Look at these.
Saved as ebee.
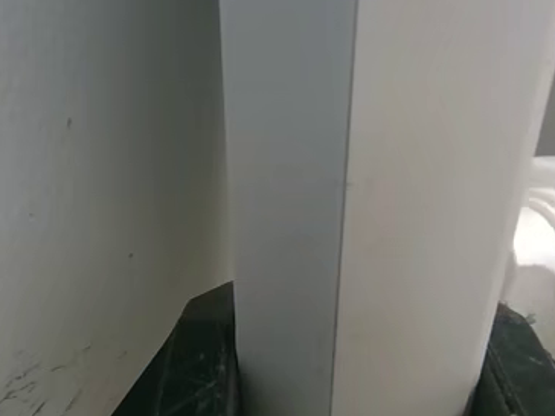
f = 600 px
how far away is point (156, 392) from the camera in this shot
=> 0.065 m.
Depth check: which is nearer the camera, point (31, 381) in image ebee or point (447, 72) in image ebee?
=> Point (447, 72) in image ebee.
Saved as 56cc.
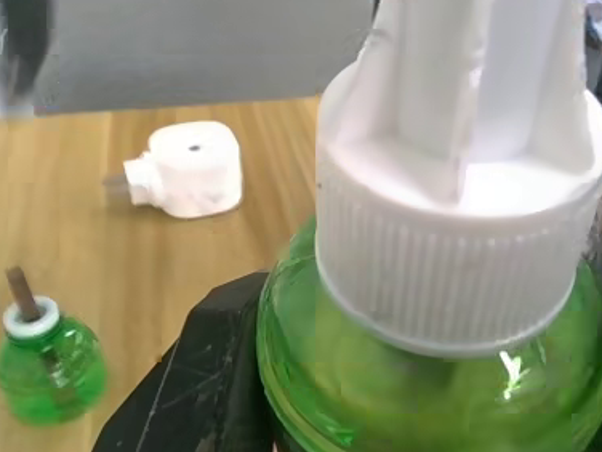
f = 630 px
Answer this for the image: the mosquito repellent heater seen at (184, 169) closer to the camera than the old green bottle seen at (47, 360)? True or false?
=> False.
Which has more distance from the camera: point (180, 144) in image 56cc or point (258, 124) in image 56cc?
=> Point (258, 124) in image 56cc.
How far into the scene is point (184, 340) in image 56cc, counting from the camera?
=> 0.071 m.
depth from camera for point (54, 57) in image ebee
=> 0.091 m.
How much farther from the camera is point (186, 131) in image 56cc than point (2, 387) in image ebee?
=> 0.311 m.
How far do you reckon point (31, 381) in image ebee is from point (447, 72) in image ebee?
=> 0.079 m.
